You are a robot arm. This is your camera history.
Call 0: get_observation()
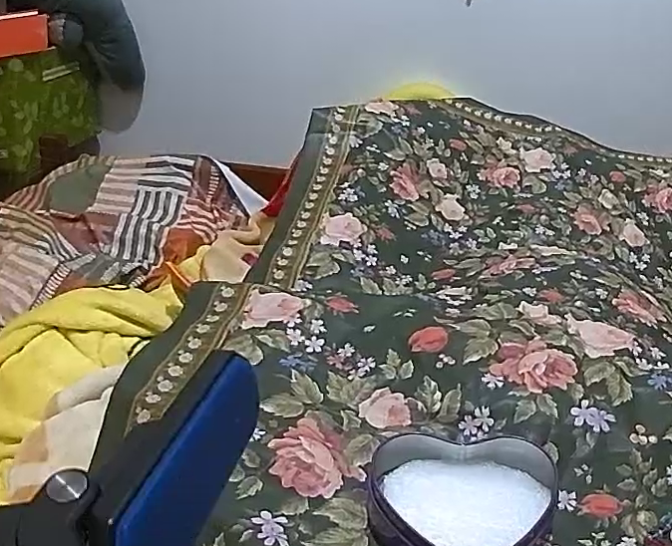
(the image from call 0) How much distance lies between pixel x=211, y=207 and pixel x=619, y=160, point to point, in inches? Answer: approximately 28.6 in
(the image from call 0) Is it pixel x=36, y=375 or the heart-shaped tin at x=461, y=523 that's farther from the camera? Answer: pixel x=36, y=375
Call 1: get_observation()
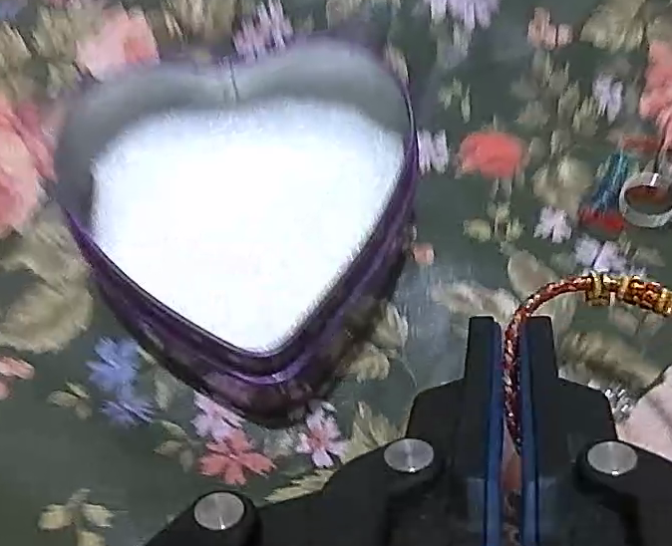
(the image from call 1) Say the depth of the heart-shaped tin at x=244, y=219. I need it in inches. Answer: approximately 6.0 in
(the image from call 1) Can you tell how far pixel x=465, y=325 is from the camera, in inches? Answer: approximately 6.4 in
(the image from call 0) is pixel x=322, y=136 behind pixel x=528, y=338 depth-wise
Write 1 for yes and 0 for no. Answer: 1
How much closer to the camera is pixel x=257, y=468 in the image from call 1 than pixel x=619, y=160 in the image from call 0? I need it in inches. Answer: 29.7 in
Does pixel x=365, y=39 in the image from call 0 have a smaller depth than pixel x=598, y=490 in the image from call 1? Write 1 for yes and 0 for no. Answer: 0
